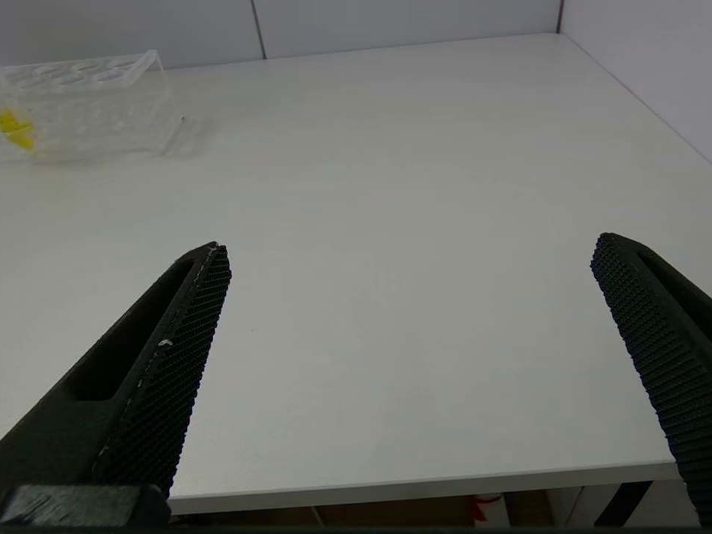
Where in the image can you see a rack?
(80, 104)
